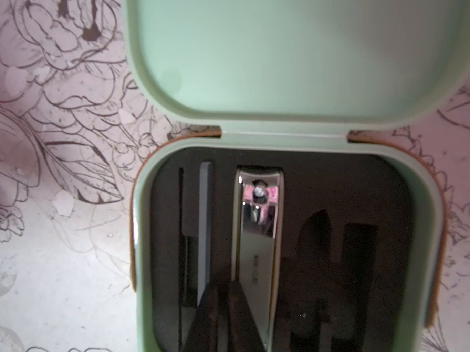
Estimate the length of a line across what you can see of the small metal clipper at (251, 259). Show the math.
Physical span ≈ 1.9 cm
Edge pixels: (232, 259), (279, 261)
Span in pixels = √((279 − 232)² + (261 − 259)²) = 47 px
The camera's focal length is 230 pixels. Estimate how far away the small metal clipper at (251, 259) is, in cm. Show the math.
Depth = focal length × physical span ÷ span in pixels = 230 × 1.9 ÷ 47 = 9.3 cm
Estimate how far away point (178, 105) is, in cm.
8.3
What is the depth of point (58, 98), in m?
0.107
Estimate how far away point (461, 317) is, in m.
0.099
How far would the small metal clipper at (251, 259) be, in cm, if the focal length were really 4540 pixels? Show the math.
Depth = focal length × physical span ÷ span in pixels = 4540 × 1.9 ÷ 47 = 183.5 cm
